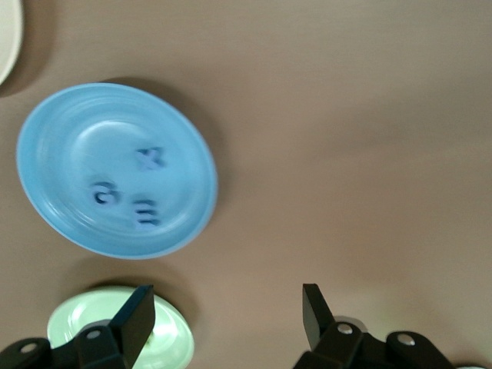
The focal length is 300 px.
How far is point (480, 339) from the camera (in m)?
0.483
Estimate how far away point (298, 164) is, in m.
0.332
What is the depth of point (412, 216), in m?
0.370
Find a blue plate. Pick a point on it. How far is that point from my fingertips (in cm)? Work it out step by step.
Where the fingertips would meet: pixel (228, 294), depth: about 16.4 cm
Blue plate: pixel (117, 169), depth: about 32.2 cm
Forward = object depth - fingertip depth = 32.2 - 16.4 = 15.8 cm
Right of the fingertips: about -13.1 cm
Down from the fingertips: about -7.7 cm
Total distance = sqrt(forward^2 + right^2 + down^2) = sqrt(15.8^2 + (-13.1)^2 + (-7.7)^2) = 21.9 cm
